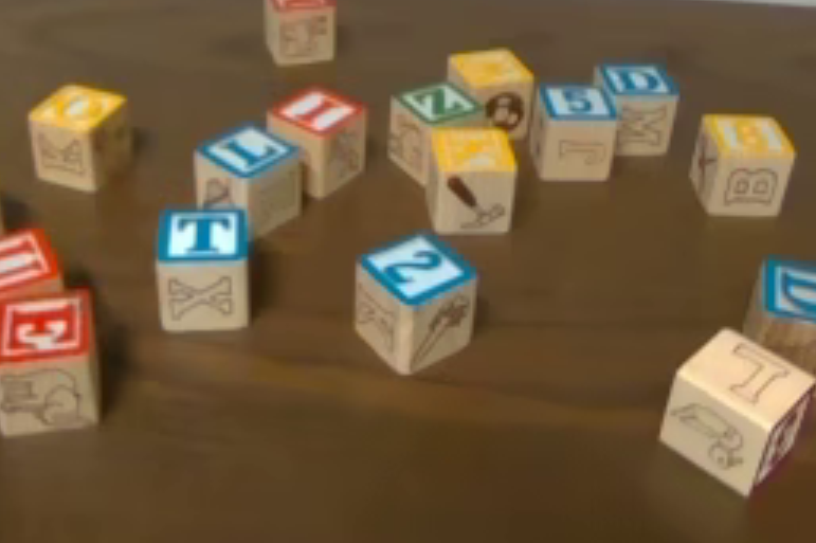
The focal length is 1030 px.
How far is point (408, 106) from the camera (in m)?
0.43
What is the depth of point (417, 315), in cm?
32.5
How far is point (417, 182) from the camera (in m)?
0.43
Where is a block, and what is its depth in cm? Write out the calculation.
Location: (738, 388)
Edges: (700, 464), (769, 354)
Apparent size = √((769 - 700)² + (464 - 354)²) = 130 px
Real size ≈ 3.9 cm
Distance from the camera = focal length · real size / apparent size = 1030 · 3.9 / 130 = 30.9 cm
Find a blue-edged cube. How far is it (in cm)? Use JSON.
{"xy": [801, 325], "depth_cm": 32.3}
